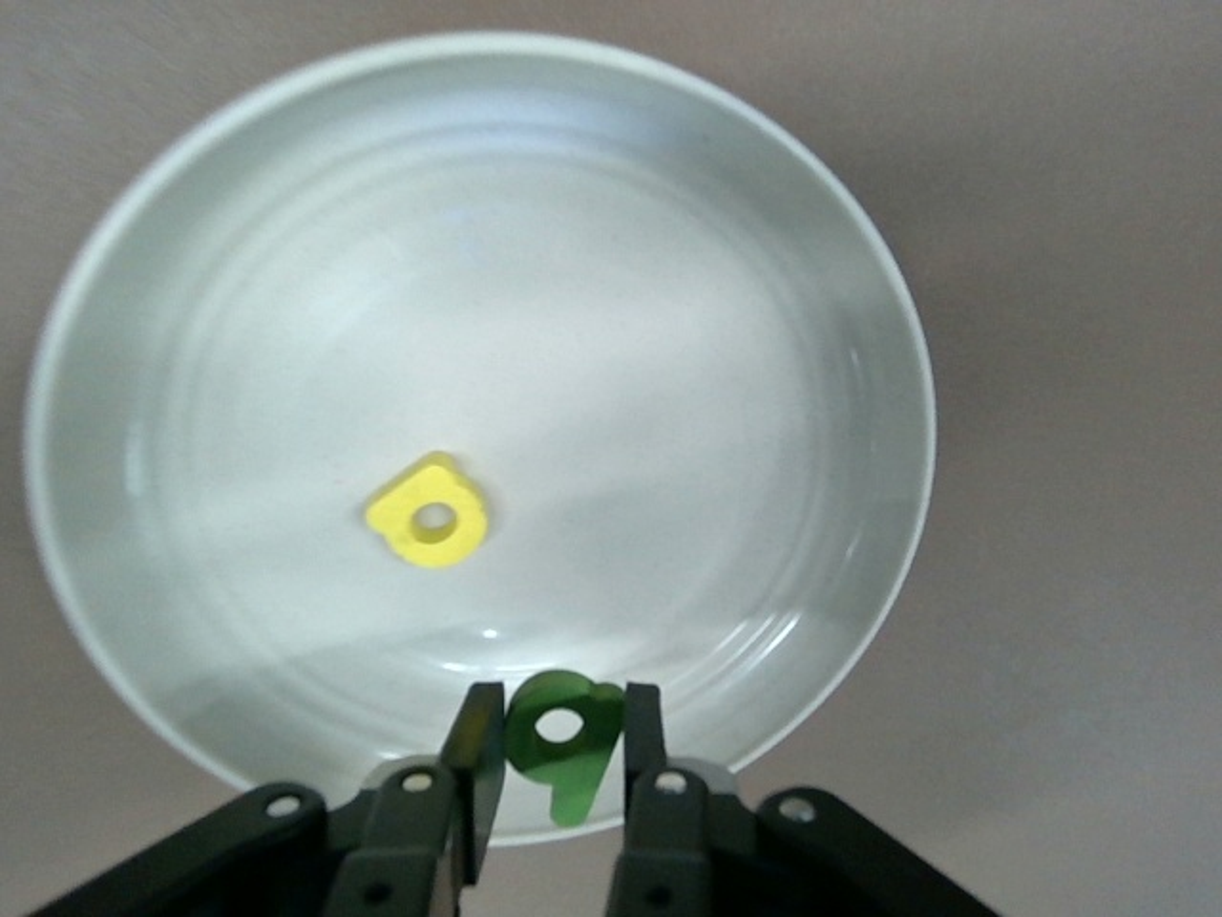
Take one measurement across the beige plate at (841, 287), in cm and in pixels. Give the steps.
True size ≈ 18.9 cm
Edges: (26, 446), (930, 376)
Apparent size = √((930 − 26)² + (446 − 376)²) = 907 px
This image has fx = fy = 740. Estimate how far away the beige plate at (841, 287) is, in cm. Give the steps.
Depth = focal length × true size ÷ apparent size = 740 × 18.9 ÷ 907 = 15.4 cm
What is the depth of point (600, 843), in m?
0.248
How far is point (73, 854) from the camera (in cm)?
21.5
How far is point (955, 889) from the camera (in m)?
0.094
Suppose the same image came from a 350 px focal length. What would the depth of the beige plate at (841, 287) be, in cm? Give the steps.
Depth = focal length × true size ÷ apparent size = 350 × 18.9 ÷ 907 = 7.3 cm
